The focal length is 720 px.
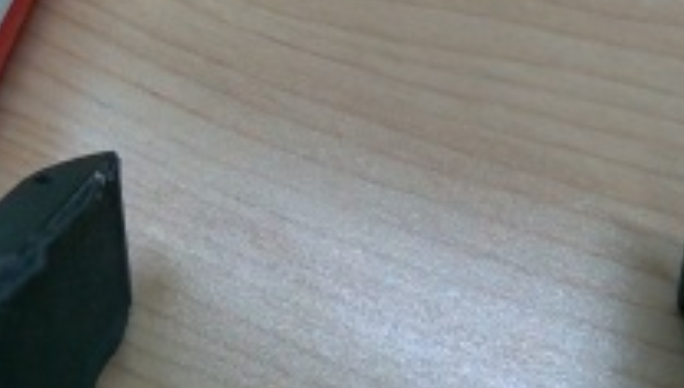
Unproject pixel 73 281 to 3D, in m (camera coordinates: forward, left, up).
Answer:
(0.074, 0.027, -0.009)

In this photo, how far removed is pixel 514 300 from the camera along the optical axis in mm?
105

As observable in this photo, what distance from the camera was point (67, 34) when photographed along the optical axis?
0.414 ft

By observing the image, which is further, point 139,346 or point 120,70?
point 120,70

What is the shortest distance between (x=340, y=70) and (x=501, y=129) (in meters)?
0.029

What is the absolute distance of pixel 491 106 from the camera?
0.119 m

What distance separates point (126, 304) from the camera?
102 millimetres

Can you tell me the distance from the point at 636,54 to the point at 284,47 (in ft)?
0.202

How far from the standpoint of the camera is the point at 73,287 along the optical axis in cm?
7.4

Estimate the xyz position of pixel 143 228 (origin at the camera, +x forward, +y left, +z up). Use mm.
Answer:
(110, 31, -5)

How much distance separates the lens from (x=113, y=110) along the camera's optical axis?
0.119 metres

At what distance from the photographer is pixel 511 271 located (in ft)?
0.350

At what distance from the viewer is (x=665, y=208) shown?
11.1cm

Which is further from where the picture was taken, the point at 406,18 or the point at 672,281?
the point at 406,18

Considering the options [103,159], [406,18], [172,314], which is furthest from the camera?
[406,18]

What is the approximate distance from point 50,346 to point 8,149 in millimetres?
58

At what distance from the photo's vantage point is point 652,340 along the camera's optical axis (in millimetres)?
102

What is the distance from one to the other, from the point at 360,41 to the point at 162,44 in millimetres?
35

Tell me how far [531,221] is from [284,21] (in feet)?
0.182

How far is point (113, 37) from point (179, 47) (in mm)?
12

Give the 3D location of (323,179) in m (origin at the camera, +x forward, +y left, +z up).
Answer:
(0.114, 0.003, 0.002)

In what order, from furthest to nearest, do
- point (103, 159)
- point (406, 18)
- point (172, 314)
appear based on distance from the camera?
point (406, 18) → point (172, 314) → point (103, 159)
